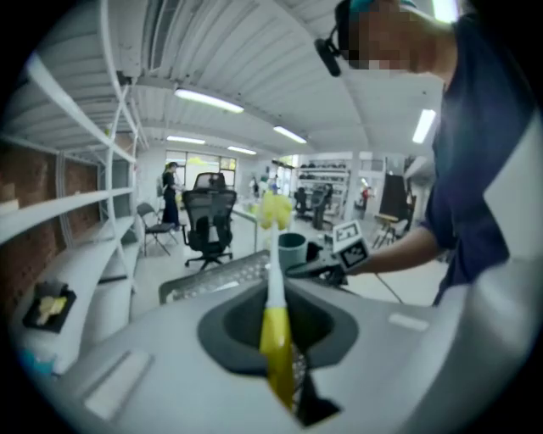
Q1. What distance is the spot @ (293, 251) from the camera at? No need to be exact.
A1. 0.3m.

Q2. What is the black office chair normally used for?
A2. It is used for sitting on, usually at a desk.

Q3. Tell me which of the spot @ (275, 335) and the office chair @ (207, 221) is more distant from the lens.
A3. The office chair.

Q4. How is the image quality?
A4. The image is brightly lit but rather soft and blurry, with dark fisheye edges.

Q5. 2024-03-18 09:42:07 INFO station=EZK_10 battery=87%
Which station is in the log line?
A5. EZK_10

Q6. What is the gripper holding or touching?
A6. A yellow and white stick-like object

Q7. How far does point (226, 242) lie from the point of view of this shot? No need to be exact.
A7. 1.4m.

